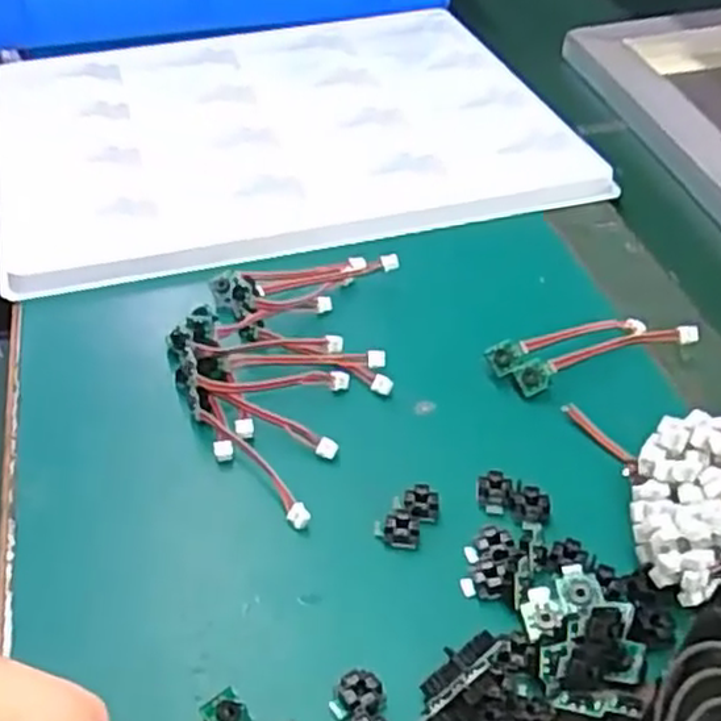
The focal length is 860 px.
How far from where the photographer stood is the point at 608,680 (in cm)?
30.0

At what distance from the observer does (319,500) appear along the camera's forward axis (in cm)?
36.2

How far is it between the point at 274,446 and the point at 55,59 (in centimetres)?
44.3

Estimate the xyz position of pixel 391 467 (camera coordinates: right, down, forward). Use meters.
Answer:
(0.012, 0.047, 0.377)

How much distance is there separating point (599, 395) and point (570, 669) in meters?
0.153

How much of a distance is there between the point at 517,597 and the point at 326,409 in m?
0.126

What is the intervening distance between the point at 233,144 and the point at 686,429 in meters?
0.373

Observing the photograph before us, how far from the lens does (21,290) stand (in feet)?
1.513

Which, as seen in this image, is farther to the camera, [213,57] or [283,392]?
[213,57]

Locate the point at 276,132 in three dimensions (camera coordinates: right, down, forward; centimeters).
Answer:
(-5.9, -15.5, 60.4)

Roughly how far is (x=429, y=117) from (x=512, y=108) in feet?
0.189

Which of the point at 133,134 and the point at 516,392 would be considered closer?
the point at 516,392

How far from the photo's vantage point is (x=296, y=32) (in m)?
0.715

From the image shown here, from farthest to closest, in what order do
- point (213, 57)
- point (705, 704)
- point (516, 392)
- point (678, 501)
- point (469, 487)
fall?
point (213, 57) > point (516, 392) > point (469, 487) > point (678, 501) > point (705, 704)

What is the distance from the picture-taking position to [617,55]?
68.0cm

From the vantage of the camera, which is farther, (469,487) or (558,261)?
(558,261)

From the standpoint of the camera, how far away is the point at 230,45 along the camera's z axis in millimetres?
699

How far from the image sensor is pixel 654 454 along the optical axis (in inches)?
13.27

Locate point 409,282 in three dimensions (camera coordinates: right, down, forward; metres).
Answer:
(0.024, -0.040, 0.460)

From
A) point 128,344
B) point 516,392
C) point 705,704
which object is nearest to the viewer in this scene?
point 705,704

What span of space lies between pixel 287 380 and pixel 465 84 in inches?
13.50

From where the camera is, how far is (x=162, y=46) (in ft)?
2.240

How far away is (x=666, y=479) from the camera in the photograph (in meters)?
0.334
